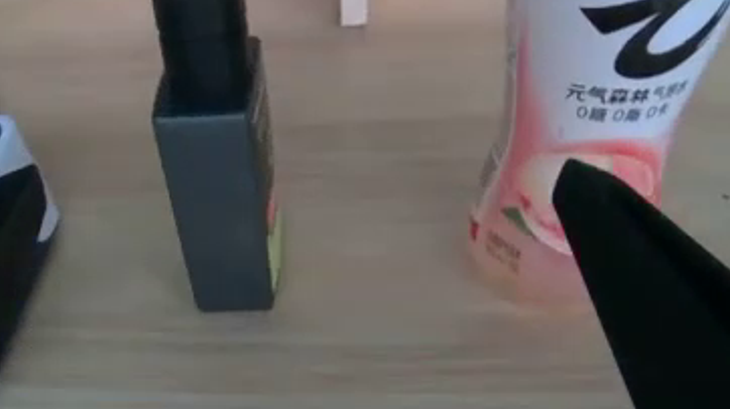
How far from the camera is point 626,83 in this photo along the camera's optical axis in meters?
0.20

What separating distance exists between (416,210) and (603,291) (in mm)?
200

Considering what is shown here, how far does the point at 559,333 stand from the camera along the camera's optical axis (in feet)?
0.86

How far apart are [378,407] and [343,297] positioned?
0.172 ft

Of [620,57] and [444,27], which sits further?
[444,27]

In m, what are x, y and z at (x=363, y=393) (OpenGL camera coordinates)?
(-0.001, -0.070, -0.244)

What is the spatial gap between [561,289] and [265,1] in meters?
0.32

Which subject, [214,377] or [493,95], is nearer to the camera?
[214,377]

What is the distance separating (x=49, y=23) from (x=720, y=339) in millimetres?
501

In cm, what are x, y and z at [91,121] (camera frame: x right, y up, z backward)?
(-16.3, 5.0, -37.5)

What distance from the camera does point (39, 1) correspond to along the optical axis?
0.50 metres

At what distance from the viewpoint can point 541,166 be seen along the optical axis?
231 millimetres

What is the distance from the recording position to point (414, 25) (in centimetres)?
43.7

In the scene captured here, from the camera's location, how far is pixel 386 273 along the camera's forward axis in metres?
0.29

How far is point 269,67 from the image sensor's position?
0.41m

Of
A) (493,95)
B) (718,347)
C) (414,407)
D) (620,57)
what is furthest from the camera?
(493,95)

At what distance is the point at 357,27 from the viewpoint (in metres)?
0.44

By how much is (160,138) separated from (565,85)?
12.7 centimetres

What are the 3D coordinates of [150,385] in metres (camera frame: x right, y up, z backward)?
(-0.083, -0.071, -0.245)

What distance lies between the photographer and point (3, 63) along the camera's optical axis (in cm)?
43.2

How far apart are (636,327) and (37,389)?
0.23 meters

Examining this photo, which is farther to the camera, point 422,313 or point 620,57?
point 422,313

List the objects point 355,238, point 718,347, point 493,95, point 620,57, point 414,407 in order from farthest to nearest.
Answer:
point 493,95
point 355,238
point 414,407
point 620,57
point 718,347
